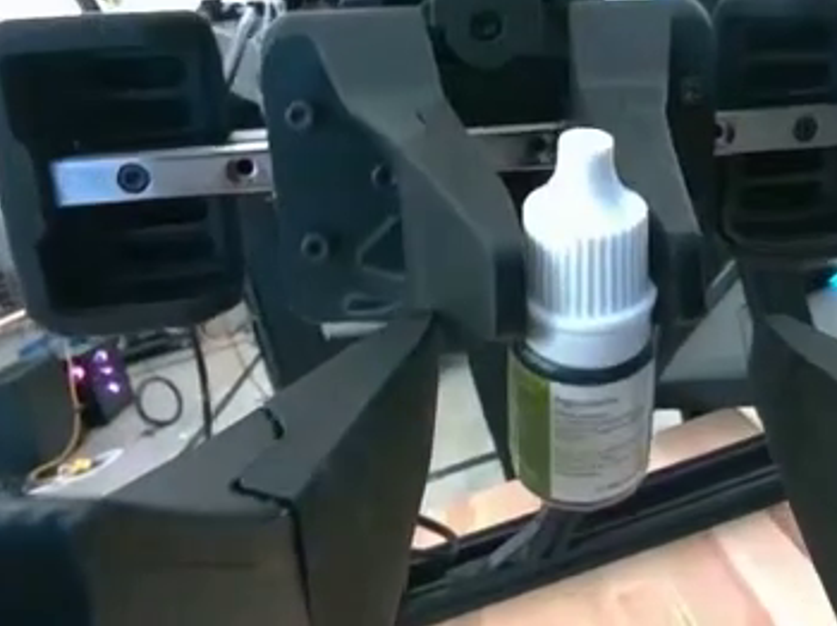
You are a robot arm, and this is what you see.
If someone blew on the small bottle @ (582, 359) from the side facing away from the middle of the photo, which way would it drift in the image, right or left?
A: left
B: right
A: left
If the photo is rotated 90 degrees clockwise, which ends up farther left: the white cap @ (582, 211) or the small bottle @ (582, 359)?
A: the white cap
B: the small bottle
B: the small bottle
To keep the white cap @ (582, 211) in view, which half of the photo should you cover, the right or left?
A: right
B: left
B: left
